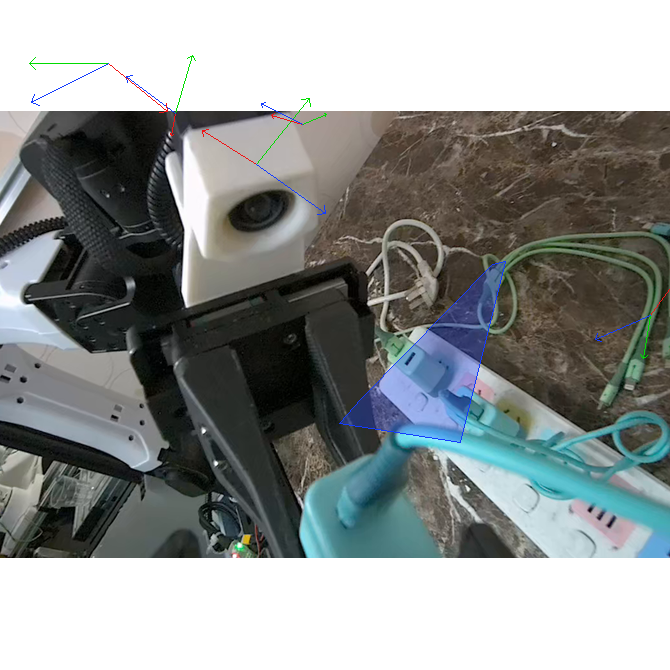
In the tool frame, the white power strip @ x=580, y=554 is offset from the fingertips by 158 mm to the right, 165 mm down and 116 mm forward.
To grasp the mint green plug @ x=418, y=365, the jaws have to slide right.
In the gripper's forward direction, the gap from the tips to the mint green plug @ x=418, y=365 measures 250 mm.
